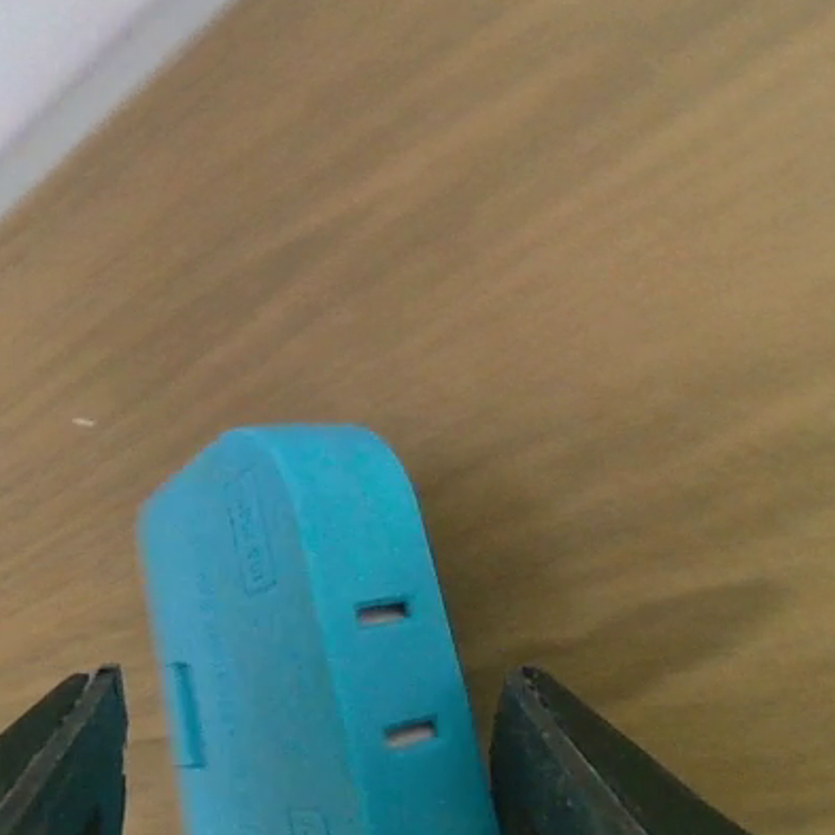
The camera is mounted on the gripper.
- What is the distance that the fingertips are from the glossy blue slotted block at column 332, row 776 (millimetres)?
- Around 10 mm, I'd say.
